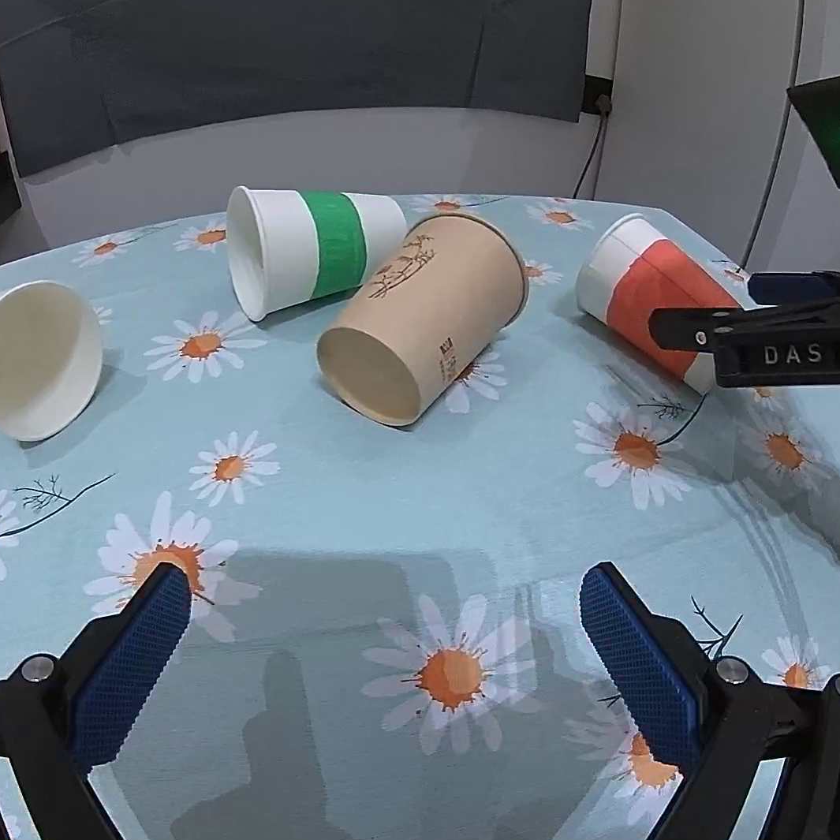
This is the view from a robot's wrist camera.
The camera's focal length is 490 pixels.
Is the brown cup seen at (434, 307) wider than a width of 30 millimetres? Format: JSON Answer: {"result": true}
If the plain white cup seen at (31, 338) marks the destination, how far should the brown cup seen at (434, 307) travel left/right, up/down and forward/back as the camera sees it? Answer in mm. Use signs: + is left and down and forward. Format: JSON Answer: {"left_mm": 188, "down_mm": 3, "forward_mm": 4}
